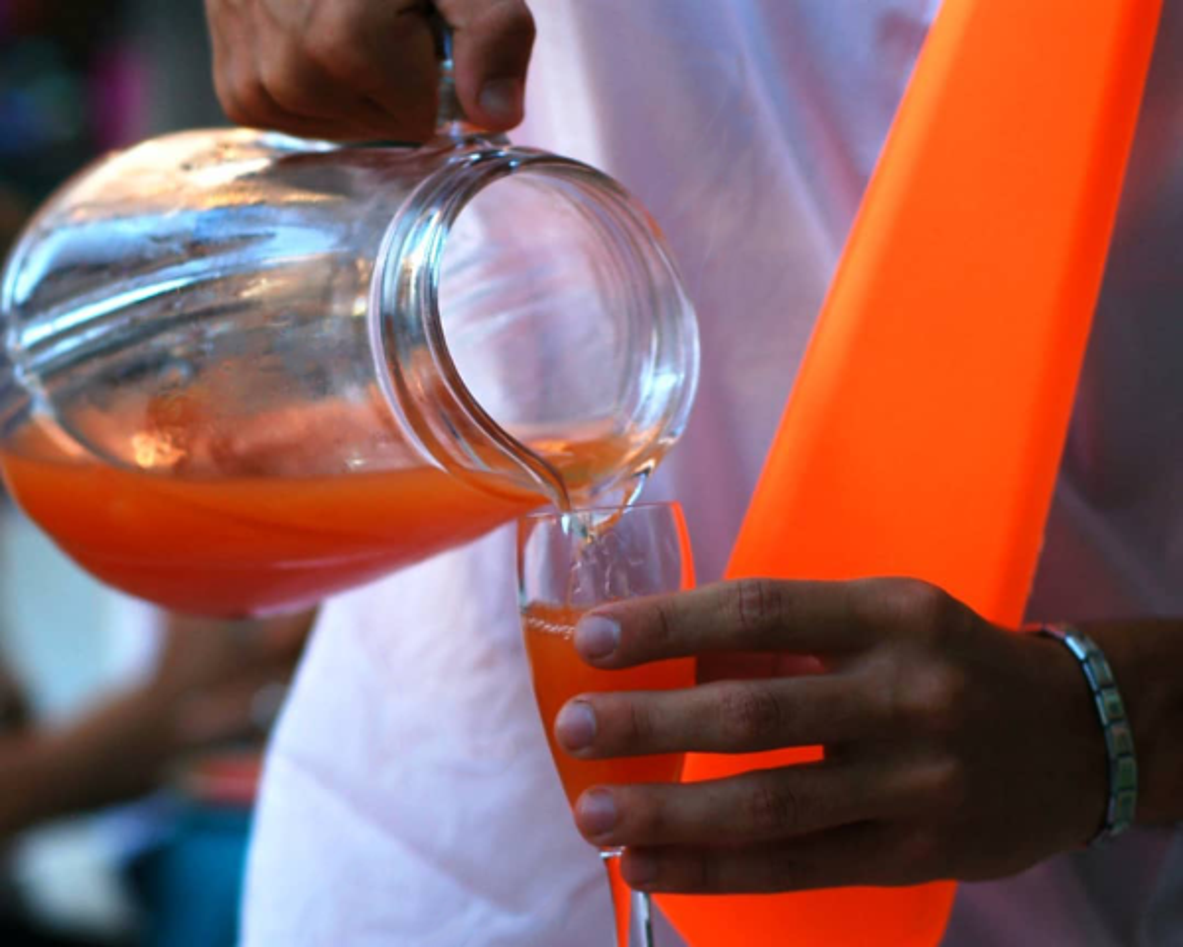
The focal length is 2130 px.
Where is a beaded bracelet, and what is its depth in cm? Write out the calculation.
Pixel: (1109, 727)
Edge pixels: (1071, 626), (1128, 827)
Size in pixels = √((1128 − 1071)² + (827 − 626)²) = 209 px
Real size ≈ 5.7 cm
Depth = focal length × real size ÷ size in pixels = 2130 × 5.7 ÷ 209 = 58.1 cm
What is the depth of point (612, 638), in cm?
51.9
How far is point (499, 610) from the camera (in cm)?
73.7
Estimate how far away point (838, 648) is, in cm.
52.6
